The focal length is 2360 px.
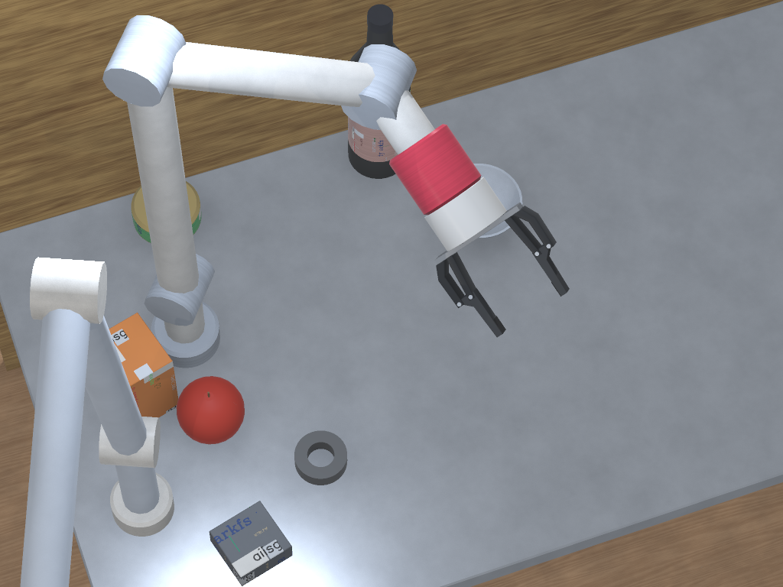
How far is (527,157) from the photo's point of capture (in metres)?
2.98

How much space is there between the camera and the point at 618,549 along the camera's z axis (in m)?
3.55

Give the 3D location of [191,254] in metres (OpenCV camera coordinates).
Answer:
(-0.224, -0.044, 2.646)

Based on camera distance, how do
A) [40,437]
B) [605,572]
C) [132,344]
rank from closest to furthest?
[40,437]
[132,344]
[605,572]

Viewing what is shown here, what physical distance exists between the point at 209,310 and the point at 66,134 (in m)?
0.47

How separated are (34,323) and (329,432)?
1.285ft

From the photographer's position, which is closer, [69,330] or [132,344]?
[69,330]

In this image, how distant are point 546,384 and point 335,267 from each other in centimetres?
30.0

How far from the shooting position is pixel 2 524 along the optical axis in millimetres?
3557

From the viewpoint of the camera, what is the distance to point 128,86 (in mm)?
2314

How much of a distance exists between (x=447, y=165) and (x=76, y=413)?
0.56 meters

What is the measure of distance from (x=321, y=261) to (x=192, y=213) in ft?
0.55

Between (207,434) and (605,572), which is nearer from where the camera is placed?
(207,434)

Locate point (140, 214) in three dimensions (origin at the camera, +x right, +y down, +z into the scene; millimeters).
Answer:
(-308, -97, 2893)

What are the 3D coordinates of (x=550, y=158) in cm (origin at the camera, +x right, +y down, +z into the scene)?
(20.1, -17.0, 298.1)

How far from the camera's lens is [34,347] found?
2844 millimetres

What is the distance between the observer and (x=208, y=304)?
287.5cm

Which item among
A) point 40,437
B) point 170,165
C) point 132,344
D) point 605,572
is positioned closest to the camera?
point 40,437

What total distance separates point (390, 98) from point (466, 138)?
0.55 m

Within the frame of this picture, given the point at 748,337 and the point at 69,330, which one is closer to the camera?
the point at 69,330

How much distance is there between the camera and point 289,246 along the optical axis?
2.92m

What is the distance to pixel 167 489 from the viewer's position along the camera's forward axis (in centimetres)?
271.9

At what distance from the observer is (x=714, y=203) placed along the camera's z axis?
2952mm
